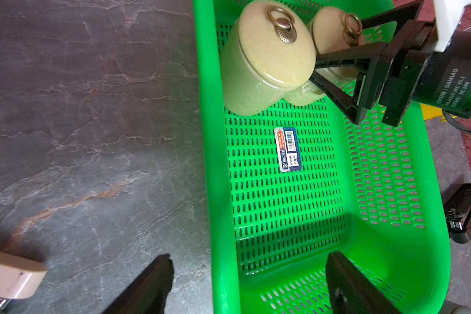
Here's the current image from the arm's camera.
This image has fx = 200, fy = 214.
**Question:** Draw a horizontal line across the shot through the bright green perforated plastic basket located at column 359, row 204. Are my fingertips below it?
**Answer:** Yes.

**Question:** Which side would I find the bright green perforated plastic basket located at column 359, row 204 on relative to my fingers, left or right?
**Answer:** Right.

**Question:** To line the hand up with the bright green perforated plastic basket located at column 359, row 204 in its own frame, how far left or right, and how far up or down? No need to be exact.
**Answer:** Right: 16 cm, down: 11 cm.

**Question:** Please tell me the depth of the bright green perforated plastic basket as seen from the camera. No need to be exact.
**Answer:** Roughly 29 cm.

